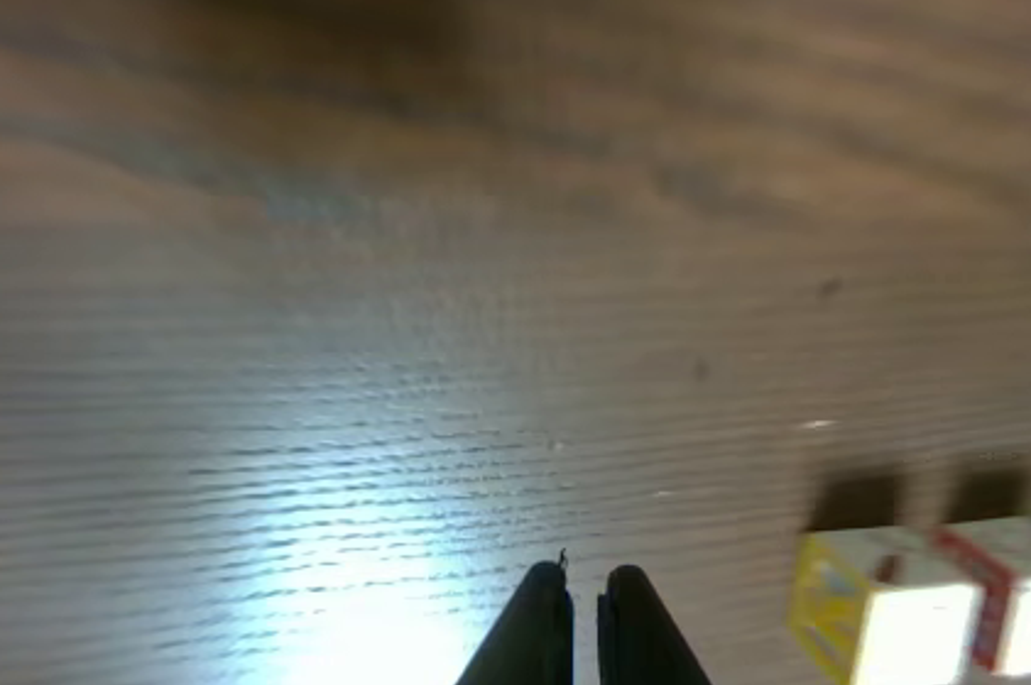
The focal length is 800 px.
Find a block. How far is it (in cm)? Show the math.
Position in the image: (882, 615)
Endpoints: (794, 598), (970, 629)
Apparent span = sqrt((970 - 794)^2 + (629 - 598)^2) = 179 px
Real span ≈ 4.2 cm
Distance = focal length * real span / apparent span = 800 * 4.2 / 179 = 18.8 cm
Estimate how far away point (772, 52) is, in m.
0.175
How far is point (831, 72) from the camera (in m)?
0.180
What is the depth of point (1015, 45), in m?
0.194
